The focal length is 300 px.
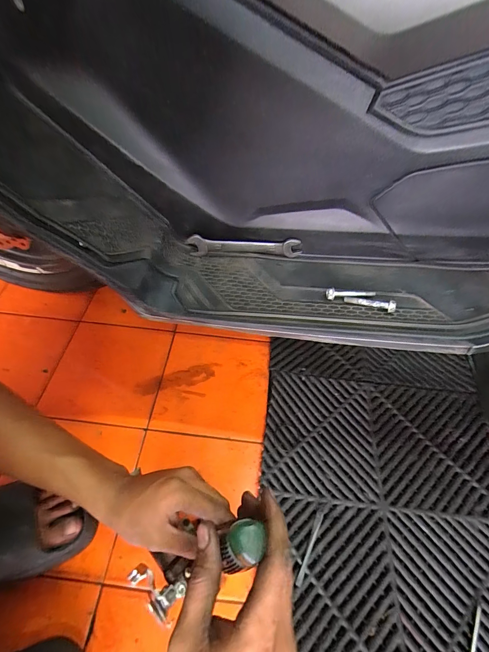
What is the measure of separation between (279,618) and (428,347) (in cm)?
23.1

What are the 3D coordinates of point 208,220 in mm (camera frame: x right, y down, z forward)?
(-39, -114, 327)

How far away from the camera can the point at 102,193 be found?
0.273m

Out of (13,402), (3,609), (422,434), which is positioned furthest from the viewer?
(422,434)

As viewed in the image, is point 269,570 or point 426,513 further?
point 426,513

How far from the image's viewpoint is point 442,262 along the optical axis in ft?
1.008

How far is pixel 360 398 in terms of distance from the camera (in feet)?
1.824

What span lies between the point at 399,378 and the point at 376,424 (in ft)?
0.360

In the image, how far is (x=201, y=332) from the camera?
0.635m

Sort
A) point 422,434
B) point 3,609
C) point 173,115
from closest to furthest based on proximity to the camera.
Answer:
point 173,115 < point 3,609 < point 422,434

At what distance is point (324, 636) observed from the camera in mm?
376

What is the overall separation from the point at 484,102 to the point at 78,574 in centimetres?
66.0

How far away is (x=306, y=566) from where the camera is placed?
1.353 ft

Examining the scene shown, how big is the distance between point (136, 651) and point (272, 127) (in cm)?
59.3

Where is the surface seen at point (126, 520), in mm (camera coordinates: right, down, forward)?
(-112, 184, 285)

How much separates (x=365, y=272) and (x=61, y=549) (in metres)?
0.504

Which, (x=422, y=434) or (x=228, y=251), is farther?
(x=422, y=434)

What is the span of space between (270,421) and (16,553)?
0.376 meters

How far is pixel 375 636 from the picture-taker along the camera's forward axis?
378mm

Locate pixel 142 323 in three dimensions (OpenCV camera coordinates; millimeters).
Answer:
(-215, -4, 635)

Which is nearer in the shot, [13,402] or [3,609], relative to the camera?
[13,402]

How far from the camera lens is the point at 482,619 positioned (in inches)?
15.50

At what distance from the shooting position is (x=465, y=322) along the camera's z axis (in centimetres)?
26.7
